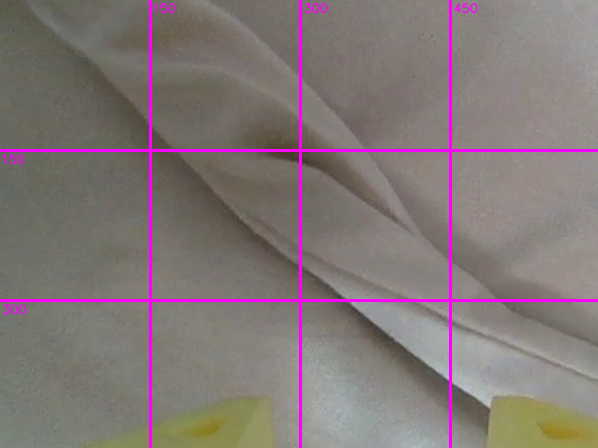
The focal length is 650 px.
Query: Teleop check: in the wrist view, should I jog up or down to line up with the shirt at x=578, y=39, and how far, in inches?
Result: Offset is 1.5 in up.
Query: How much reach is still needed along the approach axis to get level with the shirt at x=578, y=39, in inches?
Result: Roughly 3.1 in ahead of the tips.
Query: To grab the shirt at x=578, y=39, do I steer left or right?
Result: Right!
